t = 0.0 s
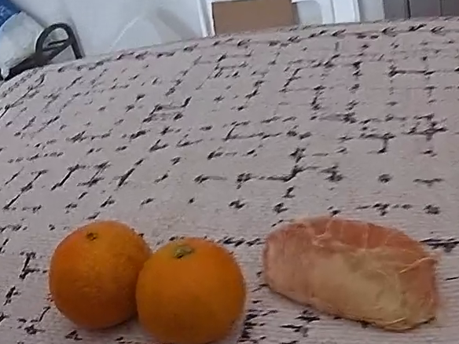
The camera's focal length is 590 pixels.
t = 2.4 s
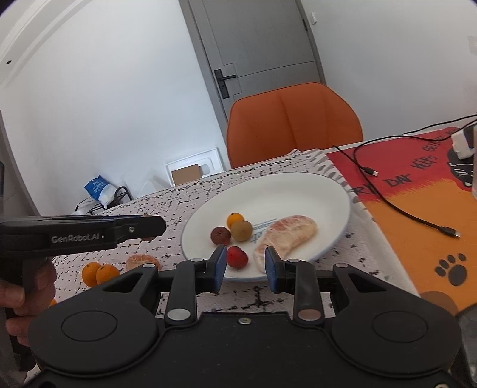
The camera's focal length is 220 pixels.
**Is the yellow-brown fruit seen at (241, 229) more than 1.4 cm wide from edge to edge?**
Yes.

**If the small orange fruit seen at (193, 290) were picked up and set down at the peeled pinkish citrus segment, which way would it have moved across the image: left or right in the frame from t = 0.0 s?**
Right.

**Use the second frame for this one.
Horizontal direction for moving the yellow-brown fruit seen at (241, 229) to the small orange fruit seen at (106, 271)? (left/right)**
Left.

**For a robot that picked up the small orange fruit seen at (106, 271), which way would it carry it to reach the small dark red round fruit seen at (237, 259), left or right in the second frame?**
Right.

